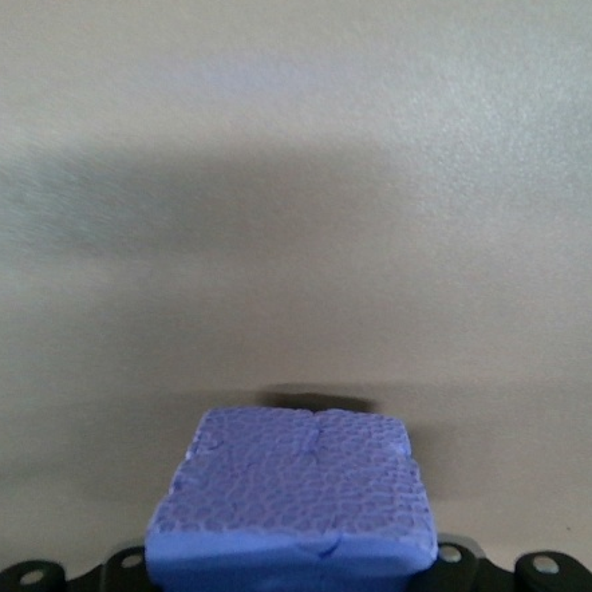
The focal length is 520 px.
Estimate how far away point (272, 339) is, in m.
0.166
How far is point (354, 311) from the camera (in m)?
0.163
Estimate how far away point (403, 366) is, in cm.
16.8
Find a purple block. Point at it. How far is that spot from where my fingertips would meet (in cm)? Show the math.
Where the fingertips would meet: at (299, 502), depth ≈ 16.4 cm
Purple block: at (293, 525), depth ≈ 10.2 cm
Forward = object depth - fingertip depth = 10.2 - 16.4 = -6.2 cm
Right of the fingertips ≈ 0.3 cm
Down from the fingertips ≈ -1.8 cm
Straight-line distance = sqrt(forward^2 + right^2 + down^2) = sqrt((-6.2)^2 + 0.3^2 + (-1.8)^2) = 6.5 cm
